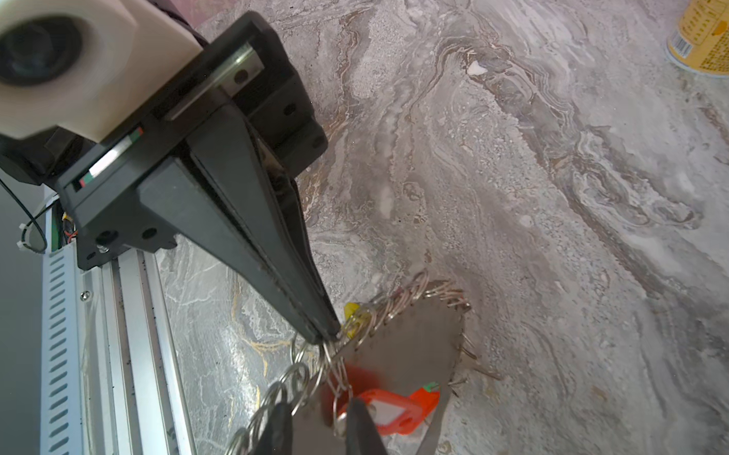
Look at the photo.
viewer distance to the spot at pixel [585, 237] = 29.1 centimetres
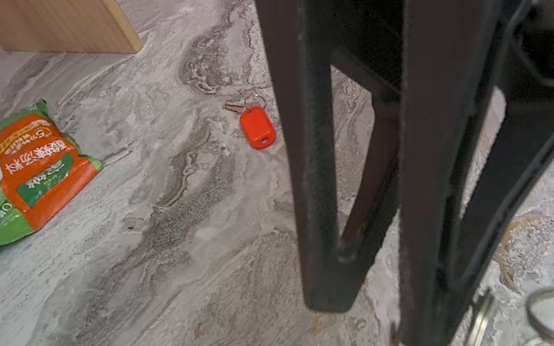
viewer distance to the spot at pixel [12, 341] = 31.6 centimetres
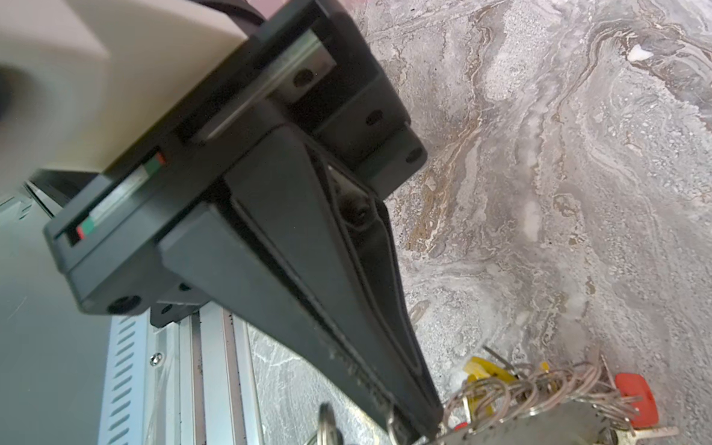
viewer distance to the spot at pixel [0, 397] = 44.4 centimetres
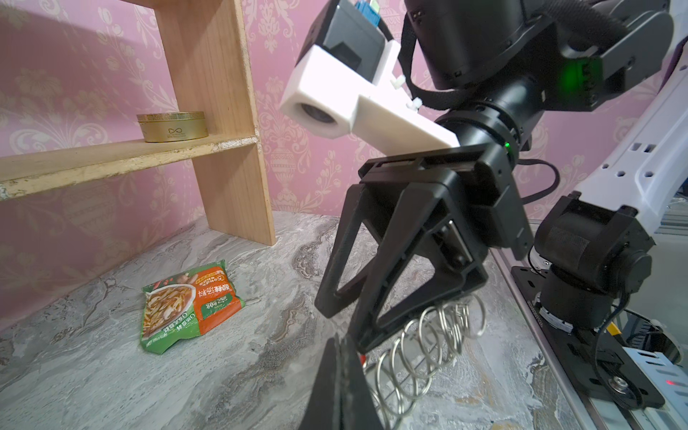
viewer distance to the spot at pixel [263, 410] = 24.2 centimetres
